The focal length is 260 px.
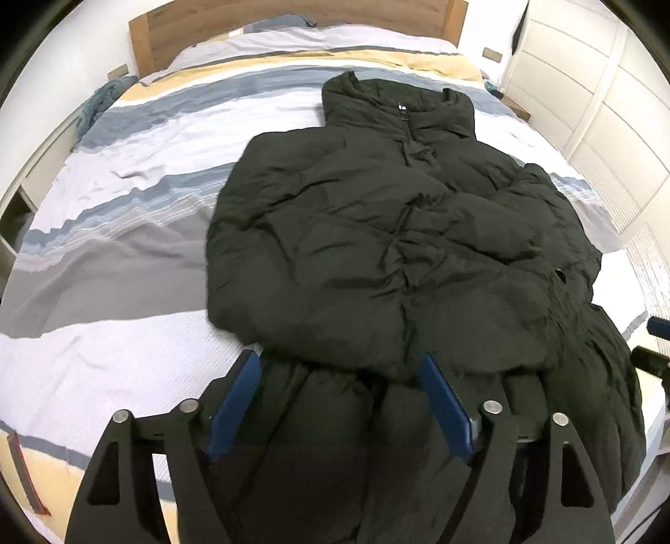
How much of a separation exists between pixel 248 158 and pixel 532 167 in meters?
0.420

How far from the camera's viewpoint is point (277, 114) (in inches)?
17.02

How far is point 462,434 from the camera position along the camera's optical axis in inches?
2.55

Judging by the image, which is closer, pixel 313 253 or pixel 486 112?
pixel 313 253

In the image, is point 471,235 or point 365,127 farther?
point 365,127

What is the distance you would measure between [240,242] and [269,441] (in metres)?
0.147

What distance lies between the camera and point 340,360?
16.0 centimetres

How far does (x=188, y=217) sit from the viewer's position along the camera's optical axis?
0.290 m

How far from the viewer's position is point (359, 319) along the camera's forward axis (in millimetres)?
162

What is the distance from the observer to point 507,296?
0.158 meters

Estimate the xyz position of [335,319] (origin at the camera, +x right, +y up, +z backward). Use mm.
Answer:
(-3, -22, -162)

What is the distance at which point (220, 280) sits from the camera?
18.7 cm

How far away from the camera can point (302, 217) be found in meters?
0.191

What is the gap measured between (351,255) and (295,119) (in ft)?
1.297

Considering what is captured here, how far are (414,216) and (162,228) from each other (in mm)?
307

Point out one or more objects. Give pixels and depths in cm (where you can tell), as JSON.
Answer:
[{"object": "large black puffer coat", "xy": [377, 234], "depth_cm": 18.4}, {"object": "bed", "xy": [125, 201], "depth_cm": 30.5}, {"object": "blue cloth", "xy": [98, 100]}, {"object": "wooden headboard", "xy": [335, 12]}]

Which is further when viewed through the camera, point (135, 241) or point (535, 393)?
point (135, 241)

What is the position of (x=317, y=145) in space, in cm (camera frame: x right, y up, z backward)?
(-2.4, 15.2, -25.3)
